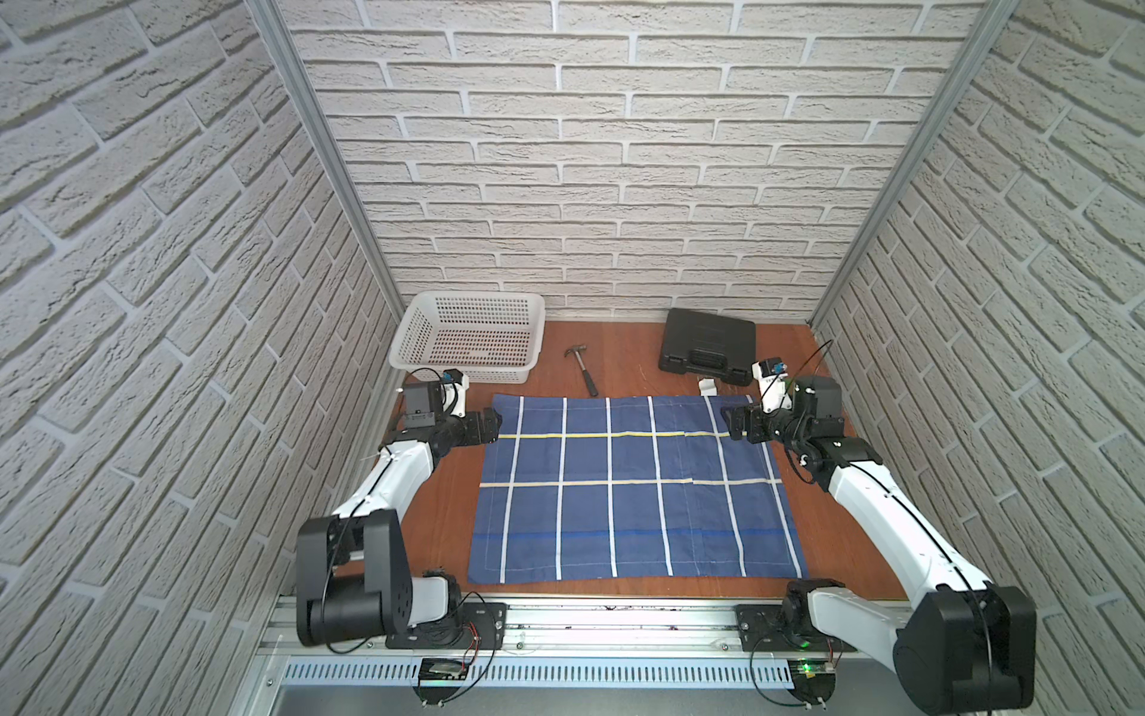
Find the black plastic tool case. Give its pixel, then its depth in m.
(698, 344), 1.122 m
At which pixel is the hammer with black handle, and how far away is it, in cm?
(577, 349), 115.0 cm
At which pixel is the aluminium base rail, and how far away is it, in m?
(631, 635), 0.753 m
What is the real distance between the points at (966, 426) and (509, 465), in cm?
87.2
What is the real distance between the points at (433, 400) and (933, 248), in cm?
98.8
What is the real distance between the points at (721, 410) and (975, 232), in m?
0.534
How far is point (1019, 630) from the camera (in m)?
0.398
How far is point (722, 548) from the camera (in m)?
0.843
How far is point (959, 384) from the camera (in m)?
0.783
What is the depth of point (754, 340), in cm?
112.1
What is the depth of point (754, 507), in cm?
89.7
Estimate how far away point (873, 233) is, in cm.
100.8
